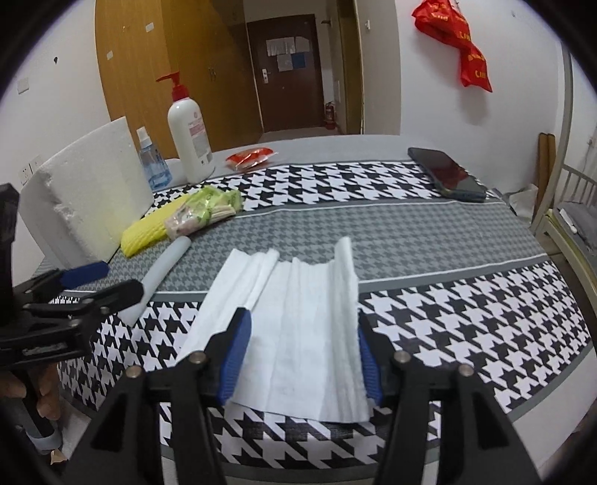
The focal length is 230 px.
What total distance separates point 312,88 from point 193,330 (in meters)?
3.837

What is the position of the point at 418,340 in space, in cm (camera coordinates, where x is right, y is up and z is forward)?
(7.8, -5.6, 12.6)

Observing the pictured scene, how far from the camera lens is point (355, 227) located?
0.701ft

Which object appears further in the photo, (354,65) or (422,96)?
(354,65)

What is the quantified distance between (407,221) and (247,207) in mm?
179

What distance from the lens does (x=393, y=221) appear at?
216 millimetres

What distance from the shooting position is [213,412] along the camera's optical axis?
4.17 inches

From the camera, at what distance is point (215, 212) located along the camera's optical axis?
0.766 feet

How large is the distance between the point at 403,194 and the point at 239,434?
283 millimetres

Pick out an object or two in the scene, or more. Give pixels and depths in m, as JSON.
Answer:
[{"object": "white pleated sheet", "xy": [302, 336], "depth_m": 0.139}, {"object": "table", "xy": [466, 299], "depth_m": 0.140}]

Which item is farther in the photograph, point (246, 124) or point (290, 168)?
point (246, 124)

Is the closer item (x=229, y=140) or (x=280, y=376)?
(x=280, y=376)

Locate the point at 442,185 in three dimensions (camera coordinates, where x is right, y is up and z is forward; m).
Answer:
(0.182, 0.087, 0.240)

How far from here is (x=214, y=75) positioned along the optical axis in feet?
4.712

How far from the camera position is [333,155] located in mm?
355

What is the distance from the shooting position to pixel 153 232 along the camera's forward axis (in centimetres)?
23.0

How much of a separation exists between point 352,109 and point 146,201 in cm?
266.2

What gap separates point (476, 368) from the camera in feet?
0.330
